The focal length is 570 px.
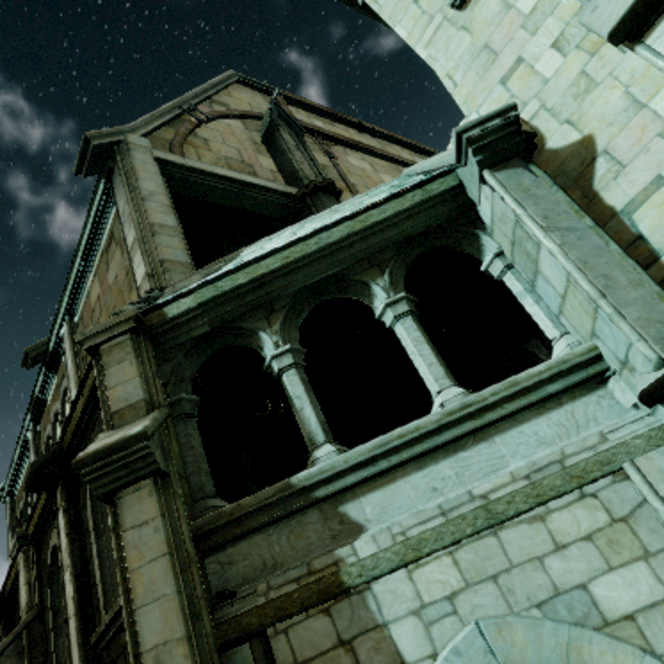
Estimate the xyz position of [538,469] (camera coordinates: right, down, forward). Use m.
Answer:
(1.70, 1.15, 4.83)

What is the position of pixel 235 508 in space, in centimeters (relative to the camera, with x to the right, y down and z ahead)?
(-91, 164, 518)

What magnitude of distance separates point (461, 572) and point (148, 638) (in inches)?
99.1

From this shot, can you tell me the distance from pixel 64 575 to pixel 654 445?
6.86m

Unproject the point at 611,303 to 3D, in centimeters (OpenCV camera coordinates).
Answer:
(234, -23, 500)

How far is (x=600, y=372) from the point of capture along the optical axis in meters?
5.30

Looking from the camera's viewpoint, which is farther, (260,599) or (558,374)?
(558,374)

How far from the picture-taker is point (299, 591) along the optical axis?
4.62m

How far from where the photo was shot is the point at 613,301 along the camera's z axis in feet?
16.5

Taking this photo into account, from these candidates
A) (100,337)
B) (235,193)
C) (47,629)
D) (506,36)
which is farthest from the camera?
(235,193)

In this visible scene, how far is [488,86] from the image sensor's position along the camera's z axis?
24.6 ft

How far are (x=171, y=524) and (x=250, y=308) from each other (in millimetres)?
2617

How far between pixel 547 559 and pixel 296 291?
3.81 metres

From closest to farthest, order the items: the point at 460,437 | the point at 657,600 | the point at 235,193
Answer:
1. the point at 657,600
2. the point at 460,437
3. the point at 235,193

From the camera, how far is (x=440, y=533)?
467cm

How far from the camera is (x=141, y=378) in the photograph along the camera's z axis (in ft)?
19.8

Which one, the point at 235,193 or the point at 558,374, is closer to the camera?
the point at 558,374

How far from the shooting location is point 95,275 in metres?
11.8

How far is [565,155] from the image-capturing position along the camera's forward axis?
6.40 meters

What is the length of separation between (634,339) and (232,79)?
48.1 ft

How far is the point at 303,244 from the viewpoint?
664cm

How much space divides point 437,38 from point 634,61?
10.8 ft

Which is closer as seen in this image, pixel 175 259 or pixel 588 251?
pixel 588 251
